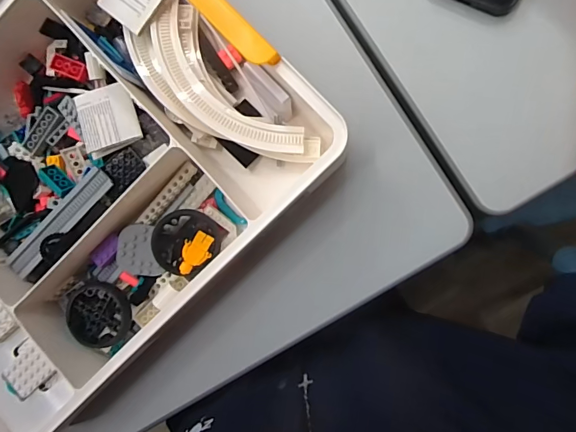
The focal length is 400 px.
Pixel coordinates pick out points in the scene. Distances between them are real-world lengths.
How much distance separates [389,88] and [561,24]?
0.154 metres

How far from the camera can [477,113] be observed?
0.371m

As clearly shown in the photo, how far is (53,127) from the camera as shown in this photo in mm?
385

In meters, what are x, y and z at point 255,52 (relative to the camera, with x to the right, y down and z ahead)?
(-0.025, -0.125, 0.307)

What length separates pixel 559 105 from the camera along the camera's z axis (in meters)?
0.354

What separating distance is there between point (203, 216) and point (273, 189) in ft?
0.232

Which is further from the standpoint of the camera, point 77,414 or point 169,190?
point 77,414

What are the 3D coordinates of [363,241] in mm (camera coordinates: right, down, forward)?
(71, 24, 378)

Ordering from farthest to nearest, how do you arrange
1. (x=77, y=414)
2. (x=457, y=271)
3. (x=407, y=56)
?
1. (x=457, y=271)
2. (x=77, y=414)
3. (x=407, y=56)

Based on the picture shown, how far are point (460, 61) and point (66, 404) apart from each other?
46.0 cm

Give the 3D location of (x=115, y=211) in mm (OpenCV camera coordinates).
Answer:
(-145, -4, 338)

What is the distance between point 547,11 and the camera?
35.3 centimetres

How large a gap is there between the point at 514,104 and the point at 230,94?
25.9 cm

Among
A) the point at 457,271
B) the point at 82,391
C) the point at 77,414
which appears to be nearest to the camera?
the point at 82,391

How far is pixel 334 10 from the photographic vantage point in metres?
0.377

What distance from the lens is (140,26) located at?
352 millimetres

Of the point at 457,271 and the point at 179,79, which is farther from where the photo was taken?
the point at 457,271

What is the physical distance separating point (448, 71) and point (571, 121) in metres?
0.114

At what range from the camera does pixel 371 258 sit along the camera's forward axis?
37.5cm

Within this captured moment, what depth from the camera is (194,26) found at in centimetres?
36.4

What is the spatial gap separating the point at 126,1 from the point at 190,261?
238 mm

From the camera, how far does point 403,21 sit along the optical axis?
14.65 inches

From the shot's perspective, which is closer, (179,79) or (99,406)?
(179,79)
